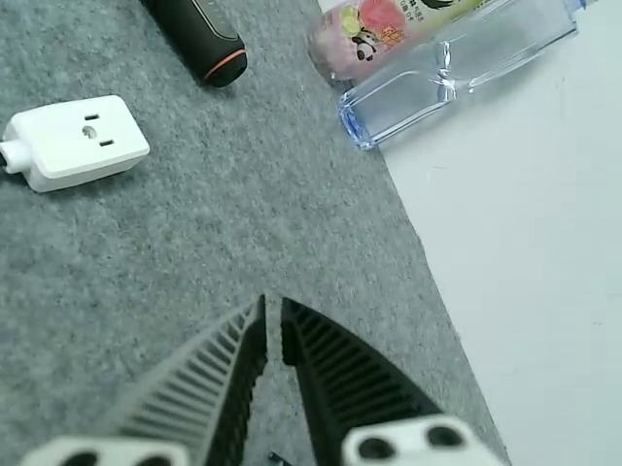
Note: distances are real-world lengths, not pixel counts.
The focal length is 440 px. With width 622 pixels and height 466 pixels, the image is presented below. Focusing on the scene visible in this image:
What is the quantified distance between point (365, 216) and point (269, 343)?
0.19m

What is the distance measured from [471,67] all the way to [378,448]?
38.0cm

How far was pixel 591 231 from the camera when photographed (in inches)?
15.73

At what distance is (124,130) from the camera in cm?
19.7

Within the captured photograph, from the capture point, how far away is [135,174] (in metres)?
0.22

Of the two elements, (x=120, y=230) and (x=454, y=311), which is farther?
(x=454, y=311)

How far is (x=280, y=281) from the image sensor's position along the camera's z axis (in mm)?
275

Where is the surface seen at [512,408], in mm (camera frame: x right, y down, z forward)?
(213, 182, 460)

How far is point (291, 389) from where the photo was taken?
24.8 centimetres

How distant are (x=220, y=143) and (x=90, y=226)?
0.11 m

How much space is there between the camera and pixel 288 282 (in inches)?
11.05

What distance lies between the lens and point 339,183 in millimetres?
385

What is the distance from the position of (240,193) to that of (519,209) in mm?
290

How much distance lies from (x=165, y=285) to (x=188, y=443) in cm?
14.3

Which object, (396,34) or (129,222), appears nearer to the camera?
(129,222)

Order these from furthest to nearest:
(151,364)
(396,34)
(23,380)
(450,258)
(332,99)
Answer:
(450,258) > (332,99) > (396,34) > (151,364) > (23,380)

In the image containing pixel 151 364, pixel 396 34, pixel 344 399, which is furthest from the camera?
pixel 396 34

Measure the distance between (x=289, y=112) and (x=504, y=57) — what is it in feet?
0.60

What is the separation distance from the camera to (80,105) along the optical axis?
0.18 metres

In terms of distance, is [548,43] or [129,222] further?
[548,43]

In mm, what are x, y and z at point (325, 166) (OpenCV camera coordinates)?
(14, -58, 376)

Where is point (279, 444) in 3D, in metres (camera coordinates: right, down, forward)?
(-0.015, 0.109, 0.228)

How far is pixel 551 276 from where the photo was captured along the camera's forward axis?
0.42m
